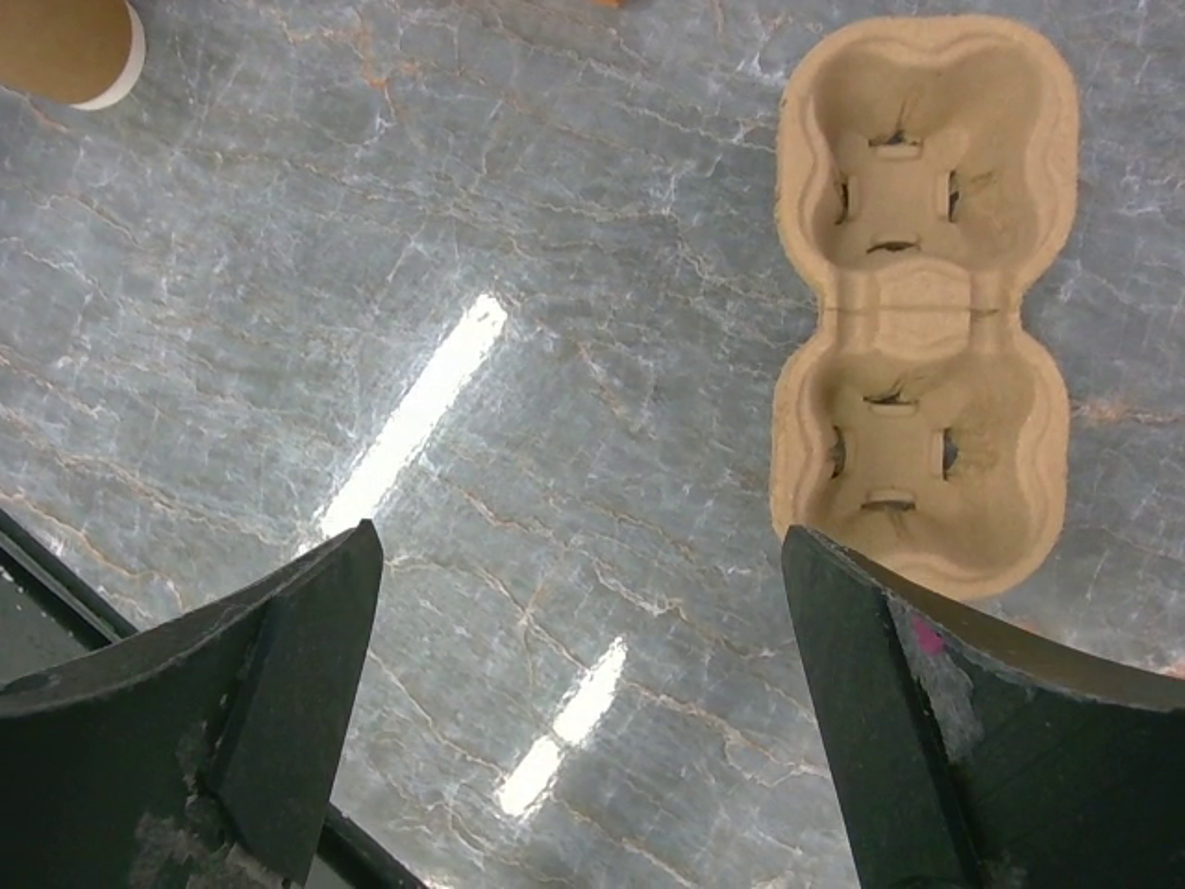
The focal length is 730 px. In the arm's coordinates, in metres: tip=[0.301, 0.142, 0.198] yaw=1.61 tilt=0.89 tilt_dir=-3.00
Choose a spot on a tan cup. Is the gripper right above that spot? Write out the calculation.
Tan cup: pixel (67, 50)
Going straight down, the gripper lands at: (637, 497)
Error right in the picture ≈ -0.242 m
Error up in the picture ≈ 0.198 m
Picture right, in the arm's axes = (cos(yaw), sin(yaw)) = (cos(1.61), sin(1.61)) = (-0.039, 0.999)
Picture up, in the arm's axes = (-sin(yaw), cos(yaw)) = (-0.999, -0.039)
Move = error right * picture right + error up * picture up = -0.242 * (-0.039, 0.999) + 0.198 * (-0.999, -0.039) = (-0.188, -0.249) m
Goal = tip + move = (0.301, 0.142) + (-0.188, -0.249) = (0.113, -0.107) m
Length of the move = sqrt((-0.188)^2 + (-0.249)^2) = 0.312 m
Lined up (within 0.02 m)? 0.312 >= 0.02, so no
